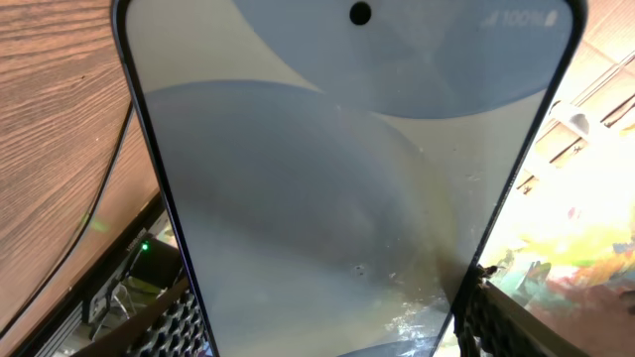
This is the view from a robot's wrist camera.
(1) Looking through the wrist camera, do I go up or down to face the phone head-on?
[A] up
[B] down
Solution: A
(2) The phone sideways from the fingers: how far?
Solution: Right 0.006 m.
